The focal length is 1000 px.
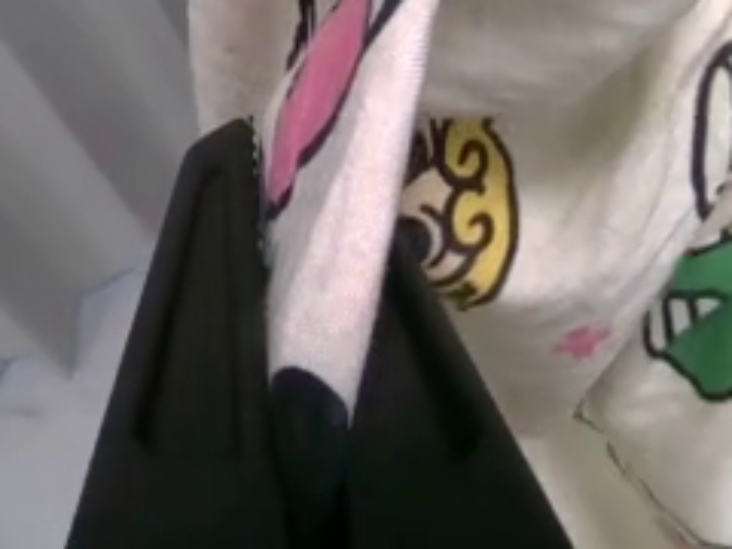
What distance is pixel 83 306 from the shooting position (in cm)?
158.3

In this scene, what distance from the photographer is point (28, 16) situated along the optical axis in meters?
1.234

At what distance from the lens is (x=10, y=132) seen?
4.326ft

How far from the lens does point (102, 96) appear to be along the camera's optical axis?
4.558 feet

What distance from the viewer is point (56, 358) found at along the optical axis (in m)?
1.502

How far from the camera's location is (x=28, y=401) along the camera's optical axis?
1.516 meters

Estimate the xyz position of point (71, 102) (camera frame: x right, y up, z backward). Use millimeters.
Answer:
(-413, 242, -1345)

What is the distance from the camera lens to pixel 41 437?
58.01 inches

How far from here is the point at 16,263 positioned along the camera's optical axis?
1.420 m

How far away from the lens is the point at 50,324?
1.492m
